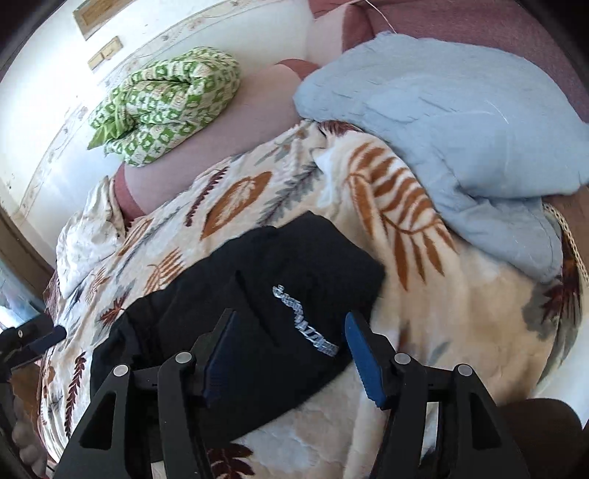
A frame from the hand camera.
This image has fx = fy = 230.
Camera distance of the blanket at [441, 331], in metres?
0.111 metres
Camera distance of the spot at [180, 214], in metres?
0.452 metres
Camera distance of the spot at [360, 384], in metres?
0.129 metres
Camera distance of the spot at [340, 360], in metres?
0.131 metres
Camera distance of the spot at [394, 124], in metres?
0.214 metres
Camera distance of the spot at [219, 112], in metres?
0.509 metres
